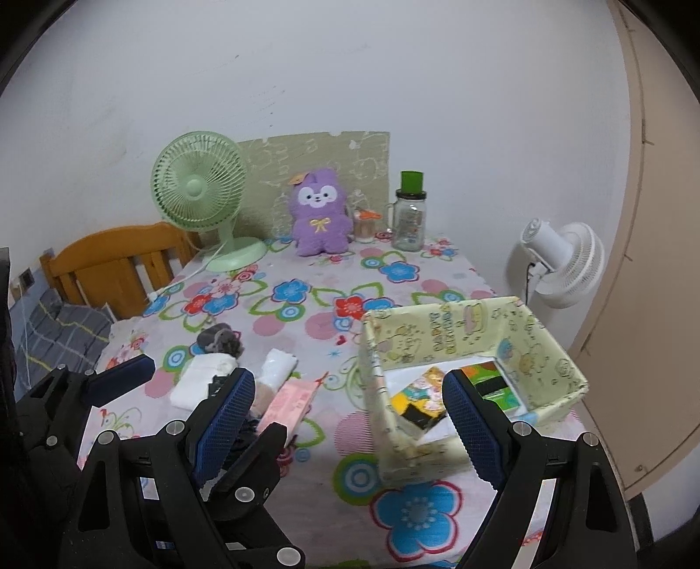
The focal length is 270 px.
**Question:** please estimate depth for pixel column 406, row 446
Roughly is fine. Reply in plain English.
**Answer:** Approximately 151 millimeters.

**Question:** I'm trying to figure out if pixel column 290, row 460 or pixel column 362, row 238 is closer to the camera. Which? Reply in plain English.
**Answer:** It looks like pixel column 290, row 460 is nearer.

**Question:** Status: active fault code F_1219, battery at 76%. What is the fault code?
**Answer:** The fault code is F_1219.

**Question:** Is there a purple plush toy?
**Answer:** Yes, there is.

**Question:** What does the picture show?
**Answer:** A table with a floral cloth holds a green fan, a purple plush toy, a jar with a green lid, a patterned box and some small items, with gripper parts in front.

**Question:** What is the distance between the camera and pixel column 465, row 398? Roughly is fine. Reply in plain English.
**Answer:** Around 89 millimeters.

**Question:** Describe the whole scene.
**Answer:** A table covered with a colourful floral cloth stands against a pale wall, with a green fan, a plush toy and a jar towards the back. An open patterned box and some small cloth-like items are nearer the camera, with black and blue gripper fingers in the foreground. A wooden slatted headboard or chair back is on the left, and a white fan is on the right.

**Question:** Which lies at a shorter distance from the camera: pixel column 250, row 484 or the folded white cloth at column 197, row 378? Reply in plain English.
**Answer:** Looks like pixel column 250, row 484.

